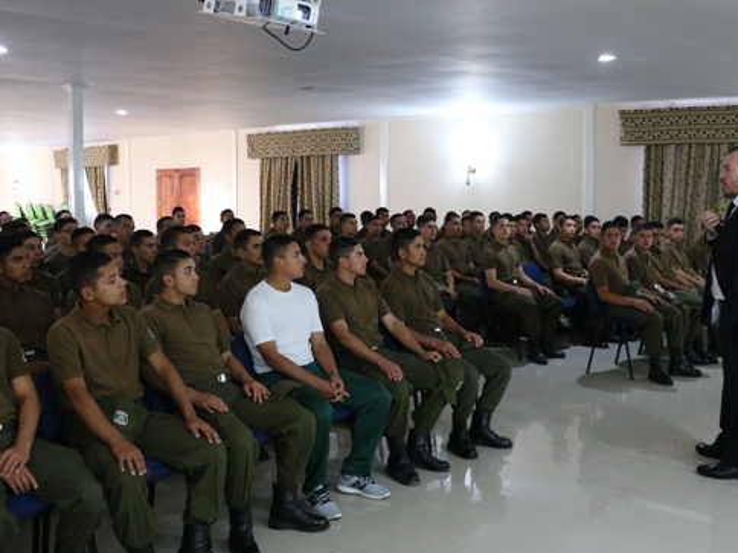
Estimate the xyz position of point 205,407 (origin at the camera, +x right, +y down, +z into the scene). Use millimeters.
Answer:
(-634, 507, 3136)

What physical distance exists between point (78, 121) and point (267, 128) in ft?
16.7

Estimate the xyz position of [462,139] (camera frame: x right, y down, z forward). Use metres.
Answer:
(1.31, -1.92, 11.62)

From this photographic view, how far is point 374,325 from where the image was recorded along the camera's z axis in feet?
13.9

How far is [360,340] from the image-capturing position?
412 cm

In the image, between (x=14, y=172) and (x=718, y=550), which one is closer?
(x=718, y=550)

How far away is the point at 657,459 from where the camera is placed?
428cm

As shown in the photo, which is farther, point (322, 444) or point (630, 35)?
point (630, 35)

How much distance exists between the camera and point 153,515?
2.70 m

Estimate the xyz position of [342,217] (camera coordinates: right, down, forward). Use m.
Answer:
(-0.27, -0.60, 8.26)

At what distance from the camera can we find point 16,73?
25.9ft

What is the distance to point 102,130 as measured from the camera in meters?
13.8

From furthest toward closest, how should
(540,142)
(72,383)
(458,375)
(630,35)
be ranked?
1. (540,142)
2. (630,35)
3. (458,375)
4. (72,383)

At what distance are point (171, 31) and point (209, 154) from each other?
8655 millimetres

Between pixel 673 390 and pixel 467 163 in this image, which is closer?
pixel 673 390

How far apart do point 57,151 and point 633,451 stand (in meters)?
15.3

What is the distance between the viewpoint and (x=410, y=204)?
480 inches

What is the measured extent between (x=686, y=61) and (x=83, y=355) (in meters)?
6.16

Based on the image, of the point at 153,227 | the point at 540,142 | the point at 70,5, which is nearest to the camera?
the point at 70,5

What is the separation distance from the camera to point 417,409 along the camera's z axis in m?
4.11

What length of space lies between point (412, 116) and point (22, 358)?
9.63 m

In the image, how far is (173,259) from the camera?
3.38m

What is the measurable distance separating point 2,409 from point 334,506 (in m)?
1.42
